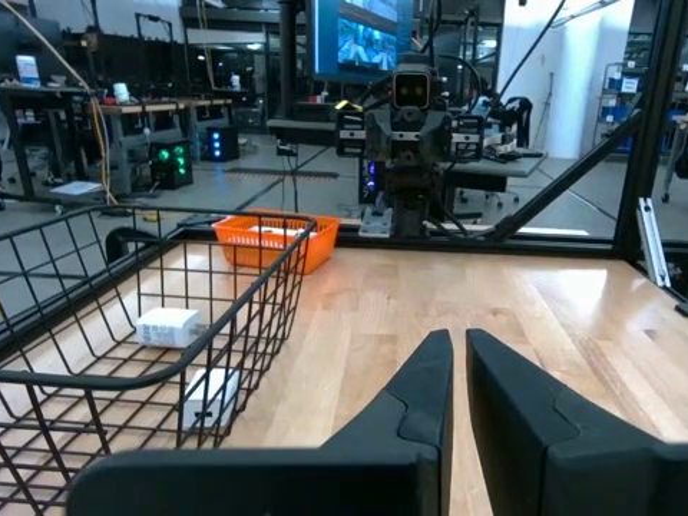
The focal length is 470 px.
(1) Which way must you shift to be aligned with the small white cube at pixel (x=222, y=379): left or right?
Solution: left
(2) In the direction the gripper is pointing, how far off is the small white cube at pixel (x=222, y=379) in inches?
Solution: 7.9 inches
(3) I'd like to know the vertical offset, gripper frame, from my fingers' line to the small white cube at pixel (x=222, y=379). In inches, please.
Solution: 5.7 inches down
